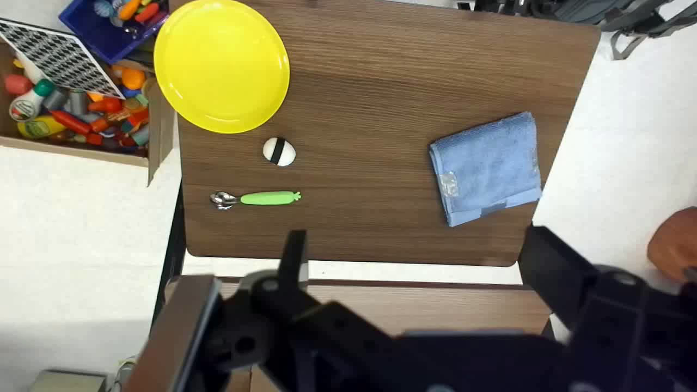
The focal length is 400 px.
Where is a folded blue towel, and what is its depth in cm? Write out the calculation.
Location: (486, 167)
Endpoints: (437, 185), (537, 154)
Size in pixels = √((537 - 437)² + (185 - 154)²) = 105 px
Real size ≈ 17.1 cm
Depth = focal length × real size / size in pixels = 400 × 17.1 / 105 = 65.1 cm
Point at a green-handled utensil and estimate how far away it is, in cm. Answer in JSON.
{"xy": [269, 197], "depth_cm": 66.1}
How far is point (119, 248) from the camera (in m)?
1.448
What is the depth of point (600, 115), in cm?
141.2
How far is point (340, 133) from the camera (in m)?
0.623
